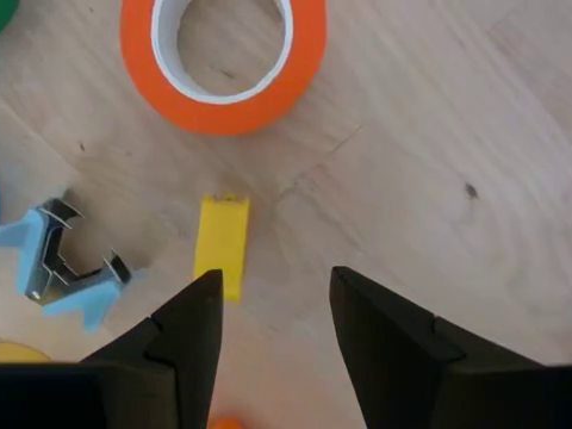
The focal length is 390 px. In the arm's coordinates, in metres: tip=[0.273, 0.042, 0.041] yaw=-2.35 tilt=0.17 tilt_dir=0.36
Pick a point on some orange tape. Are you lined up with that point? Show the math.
Orange tape: at (223, 54)
Spot straight below the gripper: (283, 226)
Offset right in the picture ~ -0.024 m
Offset up in the picture ~ 0.066 m
Picture right, in the arm's axes = (cos(yaw), sin(yaw)) = (cos(-2.35), sin(-2.35)) = (-0.703, -0.711)
Picture up, in the arm's axes = (-sin(yaw), cos(yaw)) = (0.711, -0.703)
Move = offset right * picture right + offset up * picture up = -0.024 * (-0.703, -0.711) + 0.066 * (0.711, -0.703) = (0.064, -0.029) m
Target = tip + move = (0.273, 0.042) + (0.064, -0.029) = (0.337, 0.013) m
Distance to move = sqrt(0.064**2 + (-0.029)**2) = 0.070 m
Lined up (within 0.02 m)? 0.070 >= 0.02, so no
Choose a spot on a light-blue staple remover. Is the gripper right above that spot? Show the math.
Light-blue staple remover: at (31, 248)
Spot straight below the gripper: (283, 226)
Offset right in the picture ~ -0.093 m
Offset up in the picture ~ -0.004 m
Picture right, in the arm's axes = (cos(yaw), sin(yaw)) = (cos(-2.35), sin(-2.35)) = (-0.703, -0.711)
Picture up, in the arm's axes = (-sin(yaw), cos(yaw)) = (0.711, -0.703)
Move = offset right * picture right + offset up * picture up = -0.093 * (-0.703, -0.711) + (-0.004) * (0.711, -0.703) = (0.063, 0.069) m
Target = tip + move = (0.273, 0.042) + (0.063, 0.069) = (0.336, 0.111) m
Distance to move = sqrt(0.063**2 + 0.069**2) = 0.093 m
Lined up (within 0.02 m)? 0.093 >= 0.02, so no
